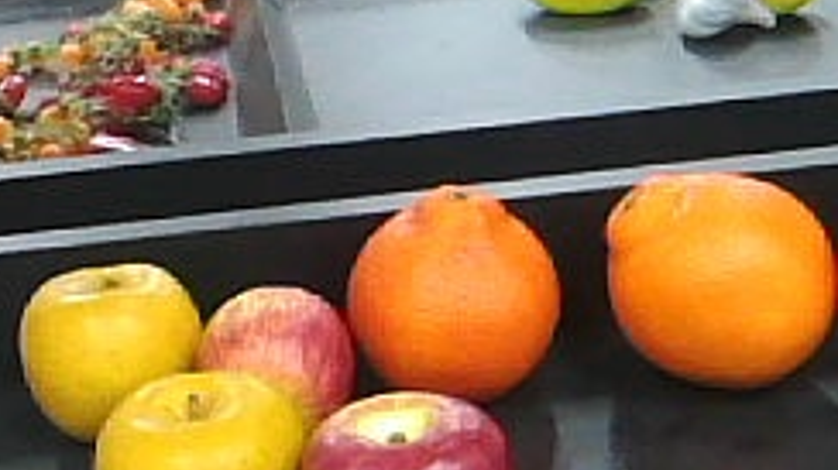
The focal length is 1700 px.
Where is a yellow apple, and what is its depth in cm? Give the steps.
Location: (104, 331)
Opposite edges: (27, 390), (176, 279)
Size in pixels = √((176 − 27)² + (390 − 279)²) = 186 px
Real size ≈ 8.2 cm
Depth = focal length × real size ÷ size in pixels = 1700 × 8.2 ÷ 186 = 74.9 cm
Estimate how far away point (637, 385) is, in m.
0.772
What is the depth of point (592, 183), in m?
0.819
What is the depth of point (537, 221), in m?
0.812
